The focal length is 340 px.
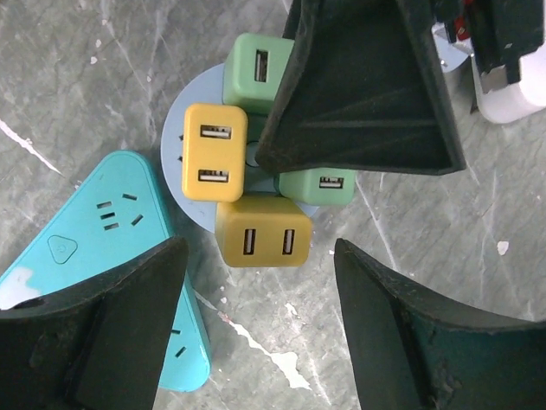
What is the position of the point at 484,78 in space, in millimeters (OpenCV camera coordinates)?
(64, -39, 102)

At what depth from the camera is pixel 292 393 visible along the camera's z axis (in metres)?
0.24

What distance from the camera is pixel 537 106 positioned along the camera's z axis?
20.0 centimetres

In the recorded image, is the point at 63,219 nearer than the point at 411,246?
Yes

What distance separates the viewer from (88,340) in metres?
0.07

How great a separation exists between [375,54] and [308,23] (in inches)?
0.76

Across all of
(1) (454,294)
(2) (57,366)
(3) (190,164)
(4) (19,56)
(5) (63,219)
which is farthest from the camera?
(1) (454,294)

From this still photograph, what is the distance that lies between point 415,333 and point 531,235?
0.765ft

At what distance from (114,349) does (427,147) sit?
103 millimetres

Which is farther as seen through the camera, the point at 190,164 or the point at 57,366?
the point at 190,164

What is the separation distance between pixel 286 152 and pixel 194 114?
1.58 inches

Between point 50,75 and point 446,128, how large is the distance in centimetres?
22.9

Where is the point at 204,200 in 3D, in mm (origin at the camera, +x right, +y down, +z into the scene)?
(-28, -2, 141)

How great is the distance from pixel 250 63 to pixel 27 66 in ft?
0.54

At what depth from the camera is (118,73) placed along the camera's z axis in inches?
8.37

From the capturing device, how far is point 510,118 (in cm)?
21.5

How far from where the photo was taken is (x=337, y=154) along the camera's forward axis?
0.12m

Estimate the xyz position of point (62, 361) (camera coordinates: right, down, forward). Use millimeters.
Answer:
(-41, 30, 65)

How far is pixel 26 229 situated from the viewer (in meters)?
0.22

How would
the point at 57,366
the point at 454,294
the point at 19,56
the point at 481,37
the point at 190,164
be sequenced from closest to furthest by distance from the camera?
the point at 57,366
the point at 481,37
the point at 190,164
the point at 19,56
the point at 454,294

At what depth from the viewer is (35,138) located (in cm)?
21.4

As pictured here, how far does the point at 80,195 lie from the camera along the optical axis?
184 millimetres
